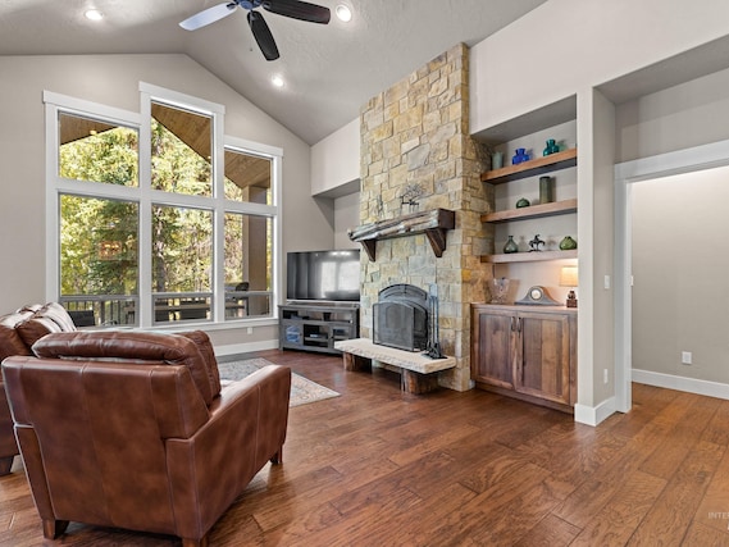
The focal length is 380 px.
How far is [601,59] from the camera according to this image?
3.12 m

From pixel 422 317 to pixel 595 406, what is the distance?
1.83 meters

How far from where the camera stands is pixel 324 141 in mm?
6728

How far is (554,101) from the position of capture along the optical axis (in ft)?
11.2

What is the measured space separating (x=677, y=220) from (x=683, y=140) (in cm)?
134

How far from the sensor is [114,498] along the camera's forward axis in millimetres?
1665

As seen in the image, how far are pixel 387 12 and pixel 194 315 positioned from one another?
4.83 meters

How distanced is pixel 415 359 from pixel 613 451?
72.2 inches

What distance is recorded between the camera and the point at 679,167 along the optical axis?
3126 mm

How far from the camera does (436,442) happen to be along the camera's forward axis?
2818mm

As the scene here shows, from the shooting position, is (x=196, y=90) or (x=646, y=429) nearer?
(x=646, y=429)

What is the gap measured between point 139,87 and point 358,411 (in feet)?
17.2

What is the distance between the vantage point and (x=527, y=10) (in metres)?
3.58

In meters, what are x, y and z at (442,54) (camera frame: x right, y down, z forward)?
(0.87, -2.44, 4.25)

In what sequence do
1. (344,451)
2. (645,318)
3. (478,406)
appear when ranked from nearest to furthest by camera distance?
(344,451) → (478,406) → (645,318)

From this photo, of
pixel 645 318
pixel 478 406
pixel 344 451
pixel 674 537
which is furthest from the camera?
pixel 645 318

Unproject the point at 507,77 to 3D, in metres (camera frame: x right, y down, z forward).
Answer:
(1.43, -1.95, 3.79)

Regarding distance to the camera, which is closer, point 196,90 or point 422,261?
point 422,261

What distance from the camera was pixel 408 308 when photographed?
14.6 ft

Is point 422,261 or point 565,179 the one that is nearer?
point 565,179

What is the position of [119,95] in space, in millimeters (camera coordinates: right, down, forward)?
(-3292, -2396, 5192)

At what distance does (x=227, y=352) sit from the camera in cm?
606

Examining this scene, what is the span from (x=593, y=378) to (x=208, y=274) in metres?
5.30
